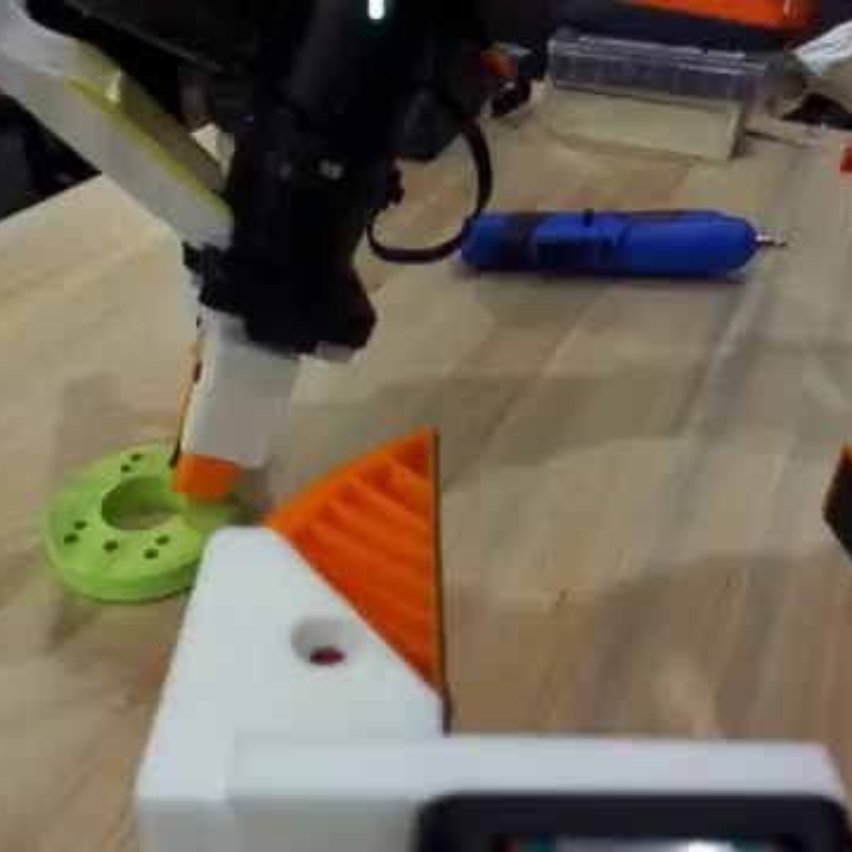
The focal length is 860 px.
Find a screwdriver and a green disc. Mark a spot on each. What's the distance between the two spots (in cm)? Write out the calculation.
Screwdriver: pixel (670, 244), depth ≈ 59.4 cm
Green disc: pixel (128, 531), depth ≈ 38.4 cm
Difference in the image plane ≈ 34.5 cm
Depth difference = 59.4 − 38.4 = 21.0 cm
Straight-line distance = √(difference in the image plane² + depth difference²) = √(34.5² + 21.0²) = 40.4 cm
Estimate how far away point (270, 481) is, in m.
0.439
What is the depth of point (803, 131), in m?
0.869
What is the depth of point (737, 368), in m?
0.528
